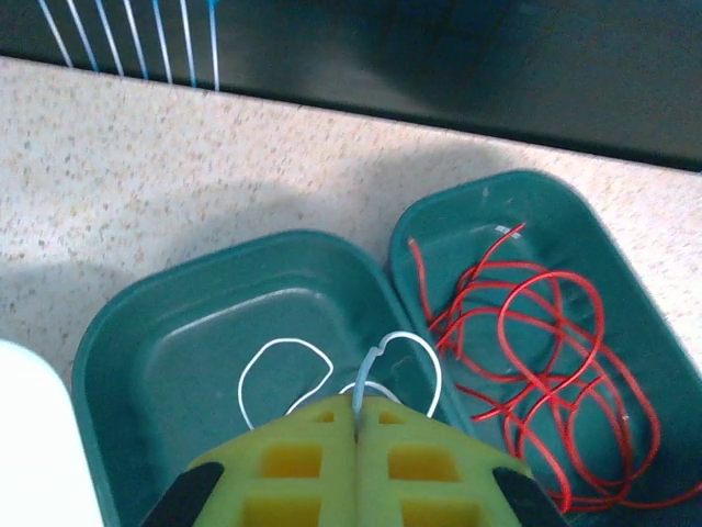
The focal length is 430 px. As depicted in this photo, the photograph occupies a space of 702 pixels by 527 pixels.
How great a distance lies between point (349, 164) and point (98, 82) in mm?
204

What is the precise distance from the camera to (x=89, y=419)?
7.35 inches

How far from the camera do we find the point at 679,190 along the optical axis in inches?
16.78

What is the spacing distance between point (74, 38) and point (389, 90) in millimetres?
239

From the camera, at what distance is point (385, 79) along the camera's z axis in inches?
13.47

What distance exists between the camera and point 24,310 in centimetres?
25.7

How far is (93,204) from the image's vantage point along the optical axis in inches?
11.44

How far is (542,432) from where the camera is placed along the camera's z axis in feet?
0.971

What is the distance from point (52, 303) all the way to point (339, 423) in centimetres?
26.0

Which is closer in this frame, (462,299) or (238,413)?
(238,413)

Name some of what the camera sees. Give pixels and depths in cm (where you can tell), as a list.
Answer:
- teal bin (165, 352): 26.0 cm
- whitish-grey cable (360, 378)

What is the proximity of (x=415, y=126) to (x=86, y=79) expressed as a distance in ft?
0.878

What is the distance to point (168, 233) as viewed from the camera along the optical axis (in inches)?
11.60

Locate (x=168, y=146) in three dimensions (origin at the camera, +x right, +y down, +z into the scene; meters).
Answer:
(-0.137, -0.087, 0.320)

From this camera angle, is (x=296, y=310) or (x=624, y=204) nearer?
(x=296, y=310)

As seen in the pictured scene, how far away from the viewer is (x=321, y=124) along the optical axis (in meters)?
0.358

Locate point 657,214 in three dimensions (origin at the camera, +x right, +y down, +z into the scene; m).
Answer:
(0.295, -0.046, 0.407)

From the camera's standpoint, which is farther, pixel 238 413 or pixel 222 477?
pixel 238 413
